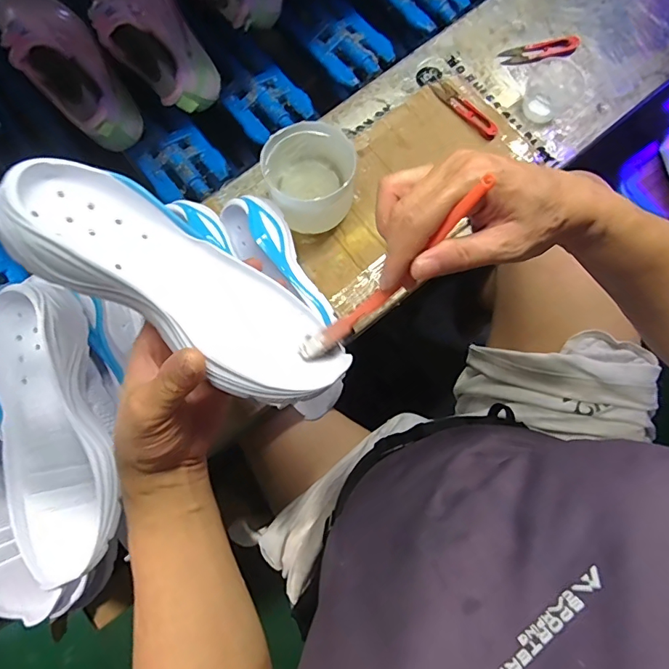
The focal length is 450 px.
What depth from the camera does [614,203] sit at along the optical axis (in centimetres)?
28.1

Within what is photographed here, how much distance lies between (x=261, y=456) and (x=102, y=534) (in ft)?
0.960

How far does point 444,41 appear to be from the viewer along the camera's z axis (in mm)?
557

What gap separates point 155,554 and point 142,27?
0.549 m

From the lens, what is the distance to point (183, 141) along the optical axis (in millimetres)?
570

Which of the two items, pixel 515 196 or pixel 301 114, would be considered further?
pixel 301 114

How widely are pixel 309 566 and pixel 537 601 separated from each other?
323 millimetres

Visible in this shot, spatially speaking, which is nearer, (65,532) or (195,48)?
(65,532)

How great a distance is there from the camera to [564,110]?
1.784 ft

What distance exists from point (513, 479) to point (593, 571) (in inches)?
3.22

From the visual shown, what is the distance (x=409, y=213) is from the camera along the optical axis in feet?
0.863

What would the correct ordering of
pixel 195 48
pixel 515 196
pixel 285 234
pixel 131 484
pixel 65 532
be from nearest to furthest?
pixel 515 196 < pixel 131 484 < pixel 65 532 < pixel 285 234 < pixel 195 48

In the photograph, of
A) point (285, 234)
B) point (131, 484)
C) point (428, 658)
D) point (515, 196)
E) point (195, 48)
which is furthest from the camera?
point (195, 48)

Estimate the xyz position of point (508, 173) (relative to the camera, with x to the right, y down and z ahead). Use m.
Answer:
(0.100, -0.093, 0.253)

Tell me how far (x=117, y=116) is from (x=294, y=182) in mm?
230

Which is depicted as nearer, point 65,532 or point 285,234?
point 65,532

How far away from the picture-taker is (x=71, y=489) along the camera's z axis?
1.211ft

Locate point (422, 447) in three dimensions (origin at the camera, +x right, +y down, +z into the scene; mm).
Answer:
(80, 102, 413)

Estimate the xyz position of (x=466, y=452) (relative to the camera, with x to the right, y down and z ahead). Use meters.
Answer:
(0.105, 0.092, 0.358)

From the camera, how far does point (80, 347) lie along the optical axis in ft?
1.239

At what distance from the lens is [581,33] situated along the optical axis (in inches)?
21.78

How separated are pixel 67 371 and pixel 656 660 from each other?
39.5 centimetres

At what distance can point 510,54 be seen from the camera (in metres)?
0.552
